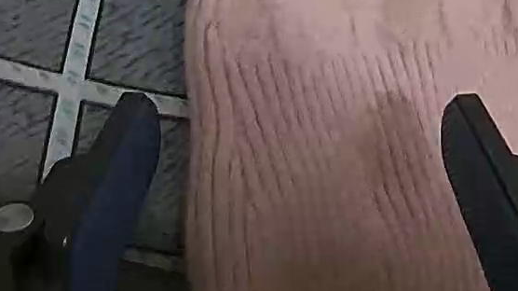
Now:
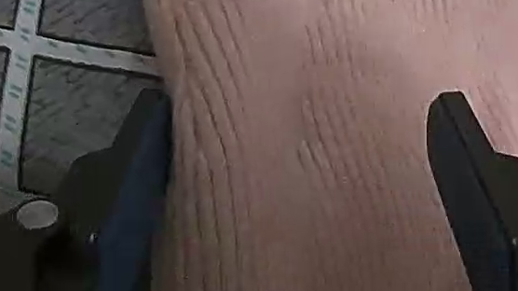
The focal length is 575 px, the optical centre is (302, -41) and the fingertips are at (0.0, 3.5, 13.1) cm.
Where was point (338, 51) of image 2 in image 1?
[404, 100]
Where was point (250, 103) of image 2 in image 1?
[309, 152]
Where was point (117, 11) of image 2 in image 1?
[170, 56]
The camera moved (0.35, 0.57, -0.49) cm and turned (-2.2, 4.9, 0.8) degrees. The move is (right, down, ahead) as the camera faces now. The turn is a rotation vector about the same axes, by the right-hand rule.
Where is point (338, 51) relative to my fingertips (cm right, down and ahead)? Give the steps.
Same point in image 1: (404, 100)
Lens distortion: too large to triangulate
Depth ≈ 13.7 cm
Right of the camera = (x − centre x) × depth ÷ focal length = (338 − 302) × 13.7 ÷ 575 = 0.9 cm
Down from the camera = (y − centre y) × depth ÷ focal length = (51 − (-41)) × 13.7 ÷ 575 = 2.2 cm
From the fingertips = (right, down, depth) − fingertips = (0.9, 2.2, 13.7) − (0.0, 3.5, 13.1) = (0.9, -1.3, 0.6) cm
Between the fingers? maybe
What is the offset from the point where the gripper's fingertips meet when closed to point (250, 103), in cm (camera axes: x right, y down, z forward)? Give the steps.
Same point in image 1: (309, 152)
Lens distortion: too large to triangulate
Depth ≈ 12.2 cm
Right of the camera = (x − centre x) × depth ÷ focal length = (250 − 302) × 12.2 ÷ 575 = -1.1 cm
Down from the camera = (y − centre y) × depth ÷ focal length = (103 − (-41)) × 12.2 ÷ 575 = 3.1 cm
From the fingertips = (right, down, depth) − fingertips = (-1.1, 3.1, 12.2) − (0.0, 3.5, 13.1) = (-1.1, -0.4, -0.9) cm
Between the fingers? yes
